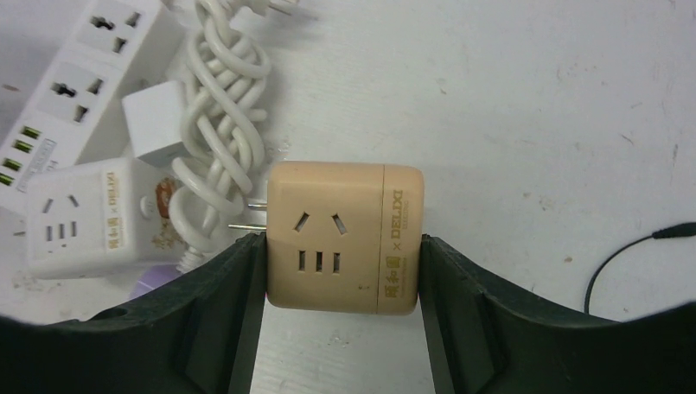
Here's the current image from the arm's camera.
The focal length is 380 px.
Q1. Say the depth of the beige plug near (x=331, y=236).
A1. The depth is 13.3 cm.

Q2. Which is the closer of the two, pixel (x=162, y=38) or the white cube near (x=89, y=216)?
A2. I'd say the white cube near (x=89, y=216).

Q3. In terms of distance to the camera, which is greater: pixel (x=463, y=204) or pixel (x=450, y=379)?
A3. My answer is pixel (x=463, y=204).

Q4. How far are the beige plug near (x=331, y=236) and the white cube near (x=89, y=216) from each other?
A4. My estimate is 13.4 cm.

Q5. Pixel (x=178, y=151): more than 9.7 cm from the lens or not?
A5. yes

